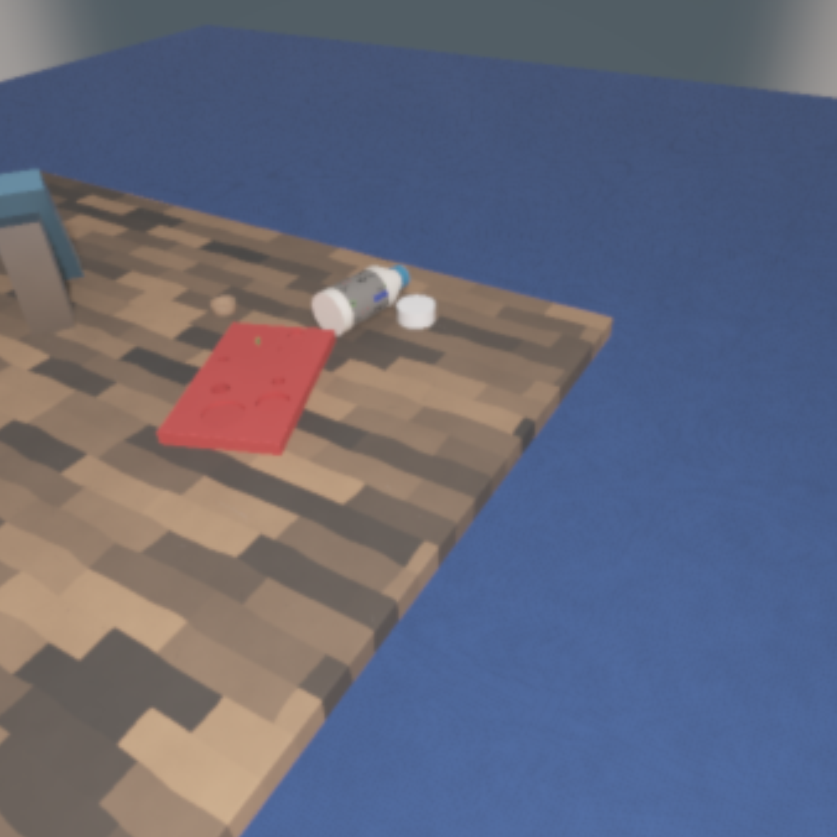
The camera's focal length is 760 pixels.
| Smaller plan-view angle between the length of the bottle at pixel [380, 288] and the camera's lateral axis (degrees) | 48 |
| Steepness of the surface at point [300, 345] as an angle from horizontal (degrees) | 1 |
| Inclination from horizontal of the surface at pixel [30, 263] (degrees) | 90 |
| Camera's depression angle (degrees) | 38 |
